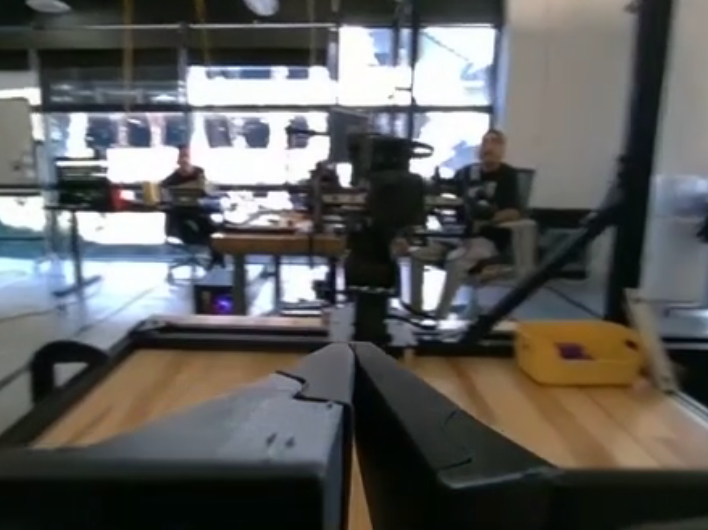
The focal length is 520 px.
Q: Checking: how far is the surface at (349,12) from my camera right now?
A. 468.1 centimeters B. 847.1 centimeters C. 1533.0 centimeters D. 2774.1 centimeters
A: A
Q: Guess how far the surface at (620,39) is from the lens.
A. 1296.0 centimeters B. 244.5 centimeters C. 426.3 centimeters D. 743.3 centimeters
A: C
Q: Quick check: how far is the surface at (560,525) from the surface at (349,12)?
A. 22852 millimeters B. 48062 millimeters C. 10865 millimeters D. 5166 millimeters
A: D
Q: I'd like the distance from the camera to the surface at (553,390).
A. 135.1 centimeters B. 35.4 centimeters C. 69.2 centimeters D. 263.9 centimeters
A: C
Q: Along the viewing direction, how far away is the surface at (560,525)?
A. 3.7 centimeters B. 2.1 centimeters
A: A
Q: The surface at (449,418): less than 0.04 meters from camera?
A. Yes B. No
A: B
